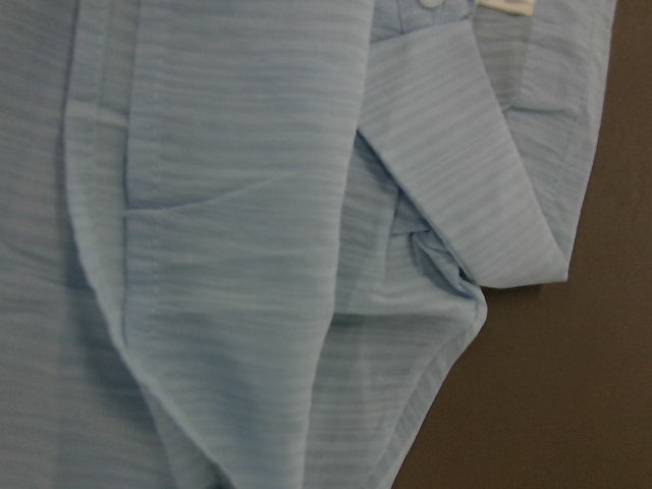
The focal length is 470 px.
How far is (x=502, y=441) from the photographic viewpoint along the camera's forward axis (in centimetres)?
18.9

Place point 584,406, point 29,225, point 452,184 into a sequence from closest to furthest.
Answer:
point 29,225 → point 452,184 → point 584,406

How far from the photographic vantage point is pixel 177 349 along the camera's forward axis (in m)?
0.144

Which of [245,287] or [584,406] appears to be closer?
[245,287]

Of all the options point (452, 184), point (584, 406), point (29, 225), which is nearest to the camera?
point (29, 225)

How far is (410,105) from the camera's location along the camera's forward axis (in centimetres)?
16.9

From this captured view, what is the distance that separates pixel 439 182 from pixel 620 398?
13.1cm

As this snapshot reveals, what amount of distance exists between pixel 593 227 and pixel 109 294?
7.42 inches

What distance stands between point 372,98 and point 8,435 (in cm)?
15.5

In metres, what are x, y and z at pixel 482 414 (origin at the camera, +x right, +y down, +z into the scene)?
(0.061, 0.068, 0.186)

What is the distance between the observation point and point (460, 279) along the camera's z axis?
0.175 meters

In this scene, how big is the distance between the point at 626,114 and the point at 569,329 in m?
0.096

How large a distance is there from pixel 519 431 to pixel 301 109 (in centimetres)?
15.3

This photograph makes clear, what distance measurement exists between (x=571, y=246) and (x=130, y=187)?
0.166 meters

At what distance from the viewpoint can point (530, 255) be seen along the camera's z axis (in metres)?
0.181

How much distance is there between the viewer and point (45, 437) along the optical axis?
139 mm

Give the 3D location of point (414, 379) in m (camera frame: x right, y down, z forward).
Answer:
(0.032, 0.051, 0.175)

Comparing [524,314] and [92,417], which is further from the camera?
[524,314]

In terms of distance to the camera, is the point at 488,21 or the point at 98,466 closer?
the point at 98,466

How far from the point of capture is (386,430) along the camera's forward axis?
0.172 m

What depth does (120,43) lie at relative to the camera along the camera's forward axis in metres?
0.141

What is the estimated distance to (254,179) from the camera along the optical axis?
0.477 ft

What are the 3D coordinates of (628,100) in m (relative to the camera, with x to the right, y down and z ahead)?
(0.129, -0.061, 0.202)
